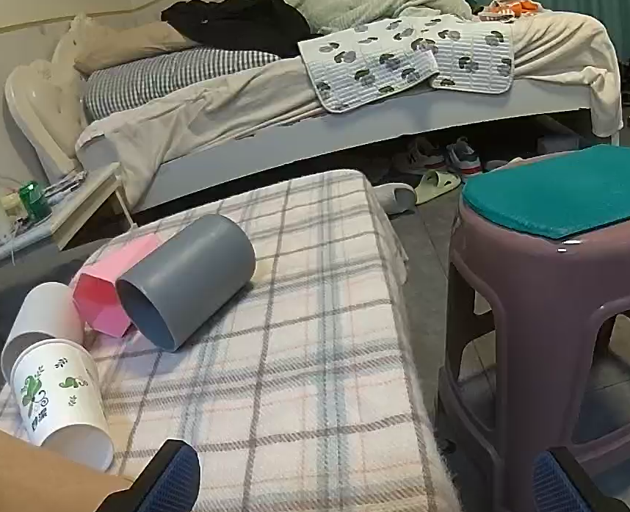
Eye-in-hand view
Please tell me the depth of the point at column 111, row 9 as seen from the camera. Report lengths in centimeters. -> 223.0 centimeters
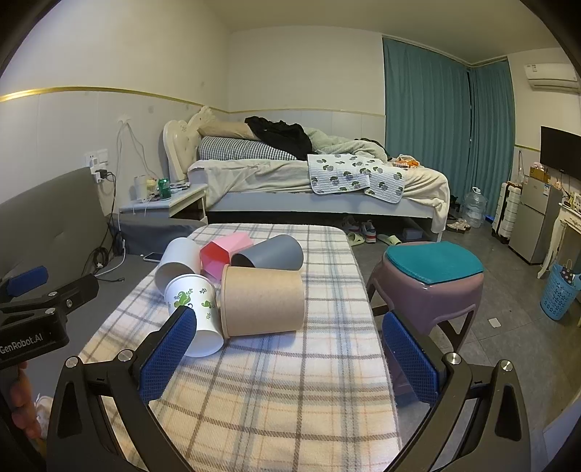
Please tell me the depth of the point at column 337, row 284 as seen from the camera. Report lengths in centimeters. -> 35.8 centimeters
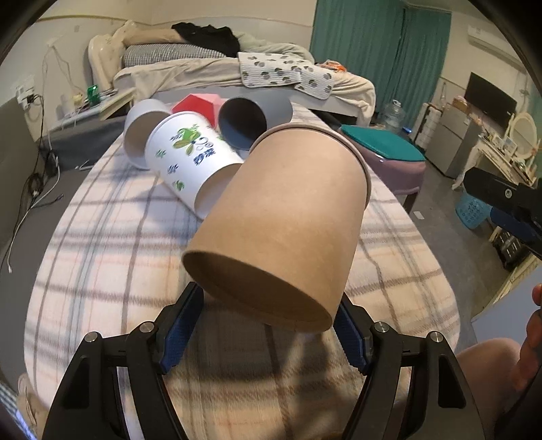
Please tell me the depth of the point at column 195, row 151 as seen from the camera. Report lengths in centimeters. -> 13.4 centimeters
